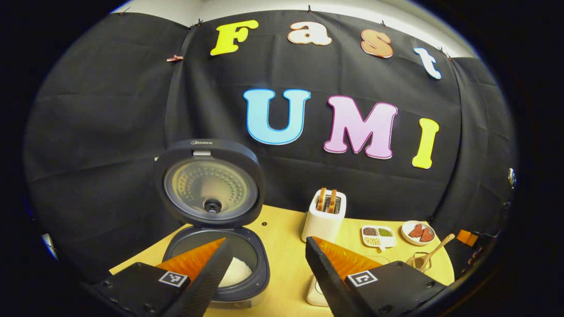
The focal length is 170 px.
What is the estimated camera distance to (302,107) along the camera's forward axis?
0.75 m

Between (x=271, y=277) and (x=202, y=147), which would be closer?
(x=202, y=147)

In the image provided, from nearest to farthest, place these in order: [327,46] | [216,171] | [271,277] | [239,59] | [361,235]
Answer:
[216,171] → [271,277] → [361,235] → [327,46] → [239,59]

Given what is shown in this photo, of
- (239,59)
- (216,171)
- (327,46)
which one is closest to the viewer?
(216,171)

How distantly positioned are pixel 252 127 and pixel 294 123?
8.31 inches

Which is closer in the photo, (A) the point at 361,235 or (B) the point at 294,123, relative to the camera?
(A) the point at 361,235

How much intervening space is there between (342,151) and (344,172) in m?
0.12

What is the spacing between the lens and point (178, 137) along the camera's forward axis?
2.759ft

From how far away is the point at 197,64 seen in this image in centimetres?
76.9

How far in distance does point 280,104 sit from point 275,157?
29.7cm

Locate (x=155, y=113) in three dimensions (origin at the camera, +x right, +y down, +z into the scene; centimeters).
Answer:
(-71.0, -30.4, 70.6)

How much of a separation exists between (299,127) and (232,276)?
0.71m

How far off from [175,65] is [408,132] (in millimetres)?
1453

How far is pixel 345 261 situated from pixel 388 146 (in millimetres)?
794

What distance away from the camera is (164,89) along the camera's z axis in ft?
2.40

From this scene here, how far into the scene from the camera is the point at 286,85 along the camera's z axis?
2.431 ft

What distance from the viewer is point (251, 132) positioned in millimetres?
816

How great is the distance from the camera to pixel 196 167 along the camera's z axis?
0.28 metres

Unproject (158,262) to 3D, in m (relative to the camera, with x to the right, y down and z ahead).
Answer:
(-0.365, 0.358, 0.292)

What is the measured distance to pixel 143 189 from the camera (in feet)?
2.13

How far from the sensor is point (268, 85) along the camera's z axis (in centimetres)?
75.7

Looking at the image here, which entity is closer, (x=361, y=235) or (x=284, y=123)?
(x=361, y=235)

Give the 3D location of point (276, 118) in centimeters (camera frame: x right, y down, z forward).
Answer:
(-2.7, -22.3, 78.1)
